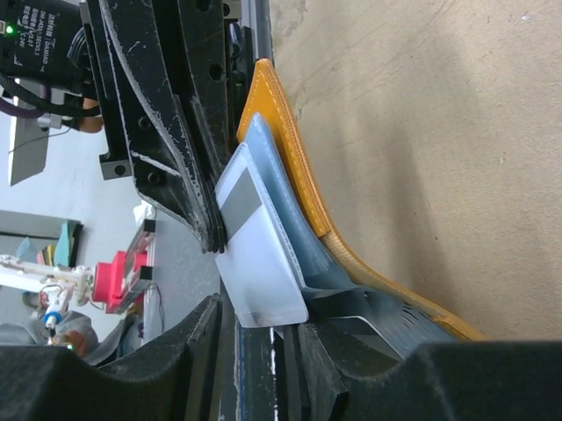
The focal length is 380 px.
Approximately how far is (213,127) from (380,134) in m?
0.123

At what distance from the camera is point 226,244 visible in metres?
0.155

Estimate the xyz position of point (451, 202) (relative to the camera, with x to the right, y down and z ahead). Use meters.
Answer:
(0.084, -0.004, 0.193)

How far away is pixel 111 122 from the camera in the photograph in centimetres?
20.2

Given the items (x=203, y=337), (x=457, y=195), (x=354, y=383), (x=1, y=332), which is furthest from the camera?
(x=1, y=332)

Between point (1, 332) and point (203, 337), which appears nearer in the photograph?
point (203, 337)

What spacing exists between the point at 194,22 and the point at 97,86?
6.4 cm

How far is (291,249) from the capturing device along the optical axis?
11.1 centimetres

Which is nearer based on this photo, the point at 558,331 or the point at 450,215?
the point at 558,331

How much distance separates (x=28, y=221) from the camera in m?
2.501

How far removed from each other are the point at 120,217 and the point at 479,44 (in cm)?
281.9

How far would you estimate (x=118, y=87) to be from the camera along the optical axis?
181mm

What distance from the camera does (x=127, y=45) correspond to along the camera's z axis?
6.42 inches

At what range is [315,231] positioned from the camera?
0.360 ft

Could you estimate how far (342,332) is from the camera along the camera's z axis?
0.095 metres

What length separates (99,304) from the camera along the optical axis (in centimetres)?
106.2

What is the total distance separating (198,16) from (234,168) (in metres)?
0.088

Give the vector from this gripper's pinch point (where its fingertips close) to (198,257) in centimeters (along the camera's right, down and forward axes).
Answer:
(-10.4, 3.7, 37.5)

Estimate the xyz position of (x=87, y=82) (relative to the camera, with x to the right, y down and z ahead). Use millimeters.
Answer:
(-119, -79, 227)

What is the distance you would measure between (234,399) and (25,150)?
3.846ft

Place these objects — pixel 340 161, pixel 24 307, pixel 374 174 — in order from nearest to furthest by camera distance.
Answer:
pixel 374 174 → pixel 340 161 → pixel 24 307

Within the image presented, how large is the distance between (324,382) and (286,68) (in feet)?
1.195

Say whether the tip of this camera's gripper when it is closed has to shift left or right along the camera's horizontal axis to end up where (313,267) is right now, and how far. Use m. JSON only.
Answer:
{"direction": "right", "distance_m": 0.019}

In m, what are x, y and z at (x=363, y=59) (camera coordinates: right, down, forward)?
(0.058, -0.108, 0.275)

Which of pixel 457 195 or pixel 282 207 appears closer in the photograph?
pixel 282 207

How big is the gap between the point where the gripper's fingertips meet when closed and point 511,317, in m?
0.106

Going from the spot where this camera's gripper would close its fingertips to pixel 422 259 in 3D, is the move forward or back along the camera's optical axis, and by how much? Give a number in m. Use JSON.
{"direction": "forward", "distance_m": 0.056}
